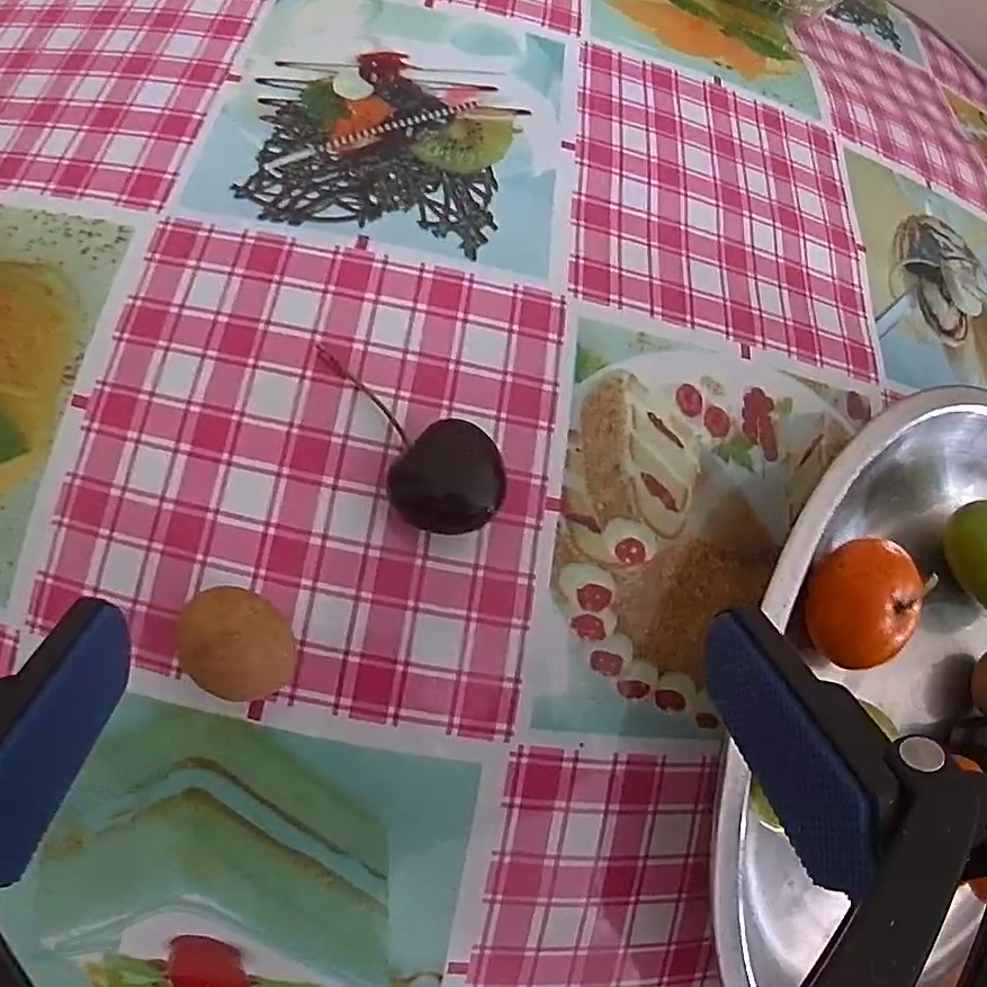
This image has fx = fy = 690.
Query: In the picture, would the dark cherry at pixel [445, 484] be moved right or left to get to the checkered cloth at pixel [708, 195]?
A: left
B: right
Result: B
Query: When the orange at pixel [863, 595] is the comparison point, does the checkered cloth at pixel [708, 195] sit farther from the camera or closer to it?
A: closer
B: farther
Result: B
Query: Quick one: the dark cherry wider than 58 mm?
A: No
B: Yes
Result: A
